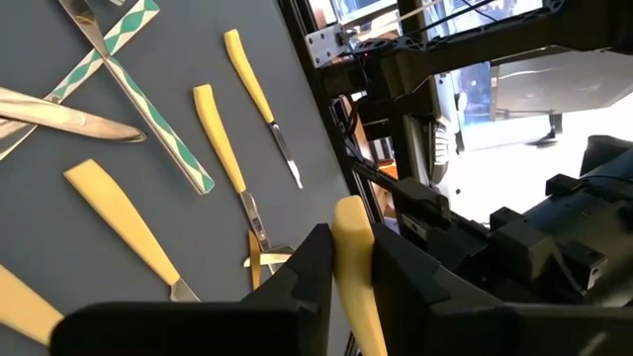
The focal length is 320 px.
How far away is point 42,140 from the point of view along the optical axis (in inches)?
7.51

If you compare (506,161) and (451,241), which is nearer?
(451,241)

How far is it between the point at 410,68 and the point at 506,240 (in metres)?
0.36

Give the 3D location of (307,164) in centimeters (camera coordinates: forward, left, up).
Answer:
(47.1, 1.8, 2.5)

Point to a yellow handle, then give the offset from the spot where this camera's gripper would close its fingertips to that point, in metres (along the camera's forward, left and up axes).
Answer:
[355,259], offset (-0.016, 0.000, -0.004)

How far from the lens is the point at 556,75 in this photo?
794 millimetres

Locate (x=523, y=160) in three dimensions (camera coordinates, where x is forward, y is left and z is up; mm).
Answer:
(3238, -2082, 213)

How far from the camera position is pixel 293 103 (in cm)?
46.0

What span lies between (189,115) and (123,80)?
0.07 m

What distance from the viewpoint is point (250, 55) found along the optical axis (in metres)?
0.39

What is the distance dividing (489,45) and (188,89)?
1.214 ft

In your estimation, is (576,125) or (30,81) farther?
(576,125)

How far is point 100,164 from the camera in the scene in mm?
218

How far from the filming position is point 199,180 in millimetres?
272

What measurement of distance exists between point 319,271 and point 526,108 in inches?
48.47

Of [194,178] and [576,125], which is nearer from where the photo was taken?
[194,178]

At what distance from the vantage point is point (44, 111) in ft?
0.63

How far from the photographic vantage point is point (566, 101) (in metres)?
1.00

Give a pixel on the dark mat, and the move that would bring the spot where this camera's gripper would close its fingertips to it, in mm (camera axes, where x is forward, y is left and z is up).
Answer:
(59, 148), offset (89, 173, 40)
